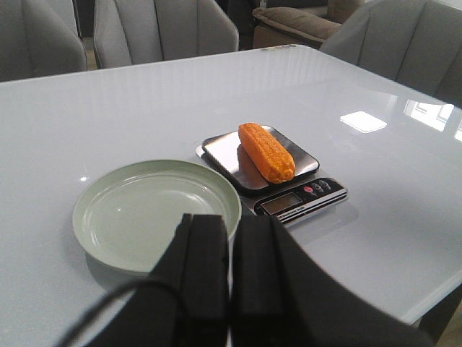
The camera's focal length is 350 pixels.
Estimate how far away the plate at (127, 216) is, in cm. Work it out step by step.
Physical size ≈ 19.5 cm
Edge pixels: (79, 243), (227, 180)
Size in the image = √((227 − 79)² + (243 − 180)²) = 161 px
Depth = focal length × physical size / size in the image = 350 × 19.5 / 161 = 42.4 cm
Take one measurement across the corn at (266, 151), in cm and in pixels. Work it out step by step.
Physical size ≈ 4.5 cm
Edge pixels: (253, 160), (279, 143)
Size in the image = √((279 − 253)² + (160 − 143)²) = 31 px
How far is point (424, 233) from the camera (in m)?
0.469
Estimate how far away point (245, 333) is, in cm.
7.7
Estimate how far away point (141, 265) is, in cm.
38.4
